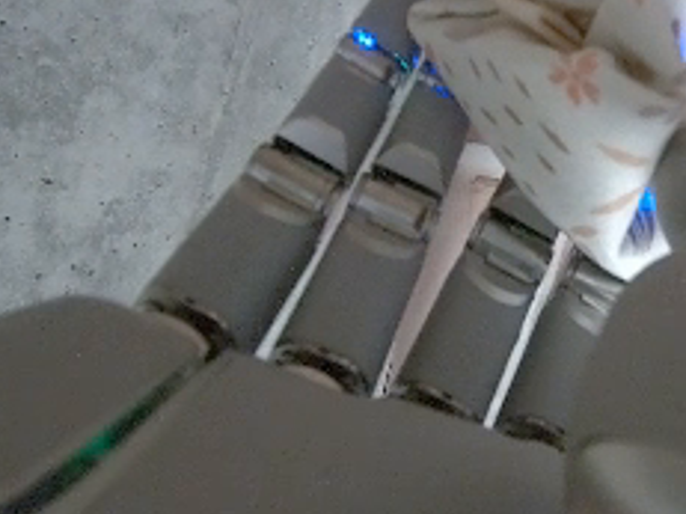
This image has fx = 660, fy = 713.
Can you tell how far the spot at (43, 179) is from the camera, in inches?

It's about 18.3 in away.

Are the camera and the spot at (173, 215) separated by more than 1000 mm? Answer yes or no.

no

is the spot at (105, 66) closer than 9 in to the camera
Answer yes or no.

no

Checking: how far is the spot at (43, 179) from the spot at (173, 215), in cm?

Straight line: 10.6 cm.

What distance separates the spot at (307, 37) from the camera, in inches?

23.4 in from the camera.

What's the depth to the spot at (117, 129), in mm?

Around 492 mm.

